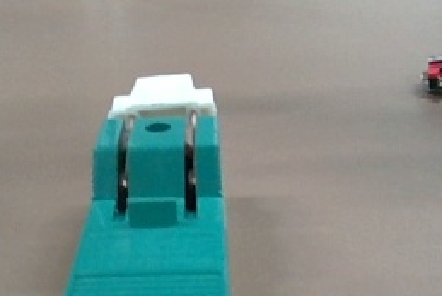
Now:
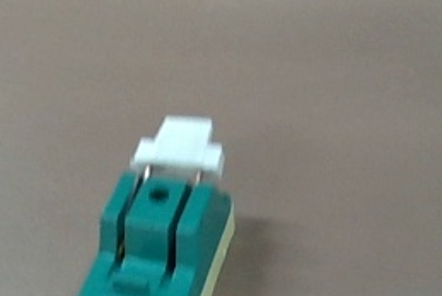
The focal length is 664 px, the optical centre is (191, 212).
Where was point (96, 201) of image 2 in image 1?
[46, 208]
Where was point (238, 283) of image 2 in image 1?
[250, 246]
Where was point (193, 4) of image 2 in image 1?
[96, 71]
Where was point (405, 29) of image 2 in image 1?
[312, 70]
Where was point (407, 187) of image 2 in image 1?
[383, 158]
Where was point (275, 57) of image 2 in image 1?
hidden
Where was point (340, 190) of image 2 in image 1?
[319, 168]
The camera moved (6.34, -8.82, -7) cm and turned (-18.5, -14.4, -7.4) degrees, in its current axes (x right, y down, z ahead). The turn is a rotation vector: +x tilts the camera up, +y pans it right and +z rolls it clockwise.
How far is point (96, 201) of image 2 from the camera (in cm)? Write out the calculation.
In image 1: (46, 208)
Lens distortion: small
With the camera's turn undone = (46, 208) rotated by (18.5, 14.4, 7.4) degrees = (229, -21)
Shift in y = -21 − 201 = -222 px
Pixels from centre = -21 − 212 = -233 px
Depth = (focal length × move down − pixels from centre × move ahead) / shift = (664 × (-8.82) − (-233) × (-7)) / (-222) = (-5856.48 − 1631) / (-222) = -7487.48 / (-222) = 33.7 cm
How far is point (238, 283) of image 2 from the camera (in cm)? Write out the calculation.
In image 1: (250, 246)
Lens distortion: small
With the camera's turn undone = (250, 246) rotated by (18.5, 14.4, 7.4) degrees = (442, 42)
Shift in y = 42 − 283 = -241 px
Pixels from centre = 42 − 212 = -170 px
Depth = (focal length × move down − pixels from centre × move ahead) / shift = (664 × (-8.82) − (-170) × (-7)) / (-241) = (-5856.48 − 1190) / (-241) = -7046.48 / (-241) = 29.2 cm
